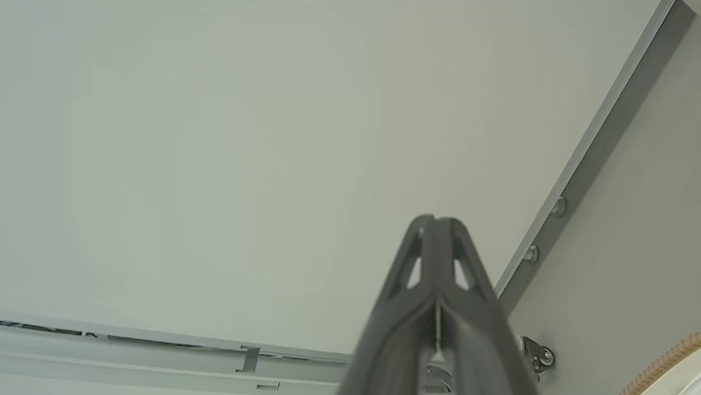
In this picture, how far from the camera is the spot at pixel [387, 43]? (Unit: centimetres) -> 58.1
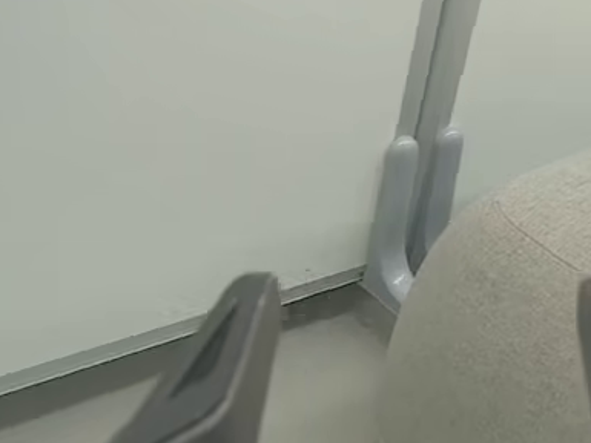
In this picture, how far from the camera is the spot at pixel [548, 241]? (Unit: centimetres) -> 44.4
